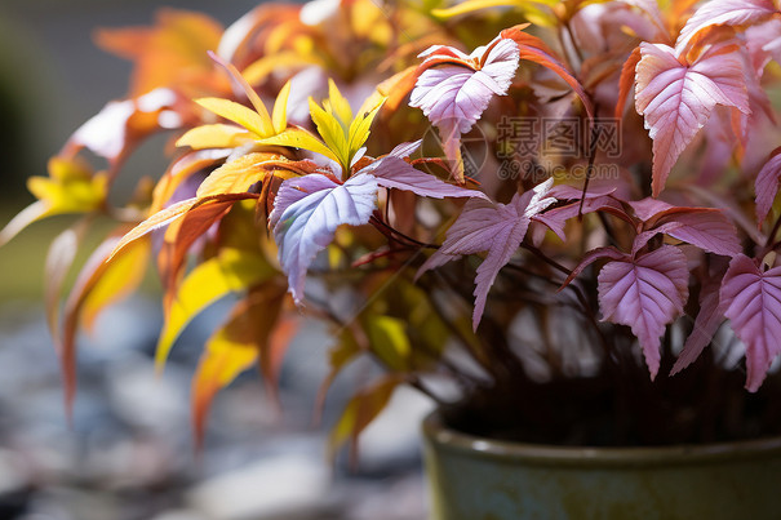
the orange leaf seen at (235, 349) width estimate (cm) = 2.5
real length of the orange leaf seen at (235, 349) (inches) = 3.3
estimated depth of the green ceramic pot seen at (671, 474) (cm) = 63.5
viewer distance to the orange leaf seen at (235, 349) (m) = 0.722
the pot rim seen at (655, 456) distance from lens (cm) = 63.3
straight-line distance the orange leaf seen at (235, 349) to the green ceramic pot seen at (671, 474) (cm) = 22.6
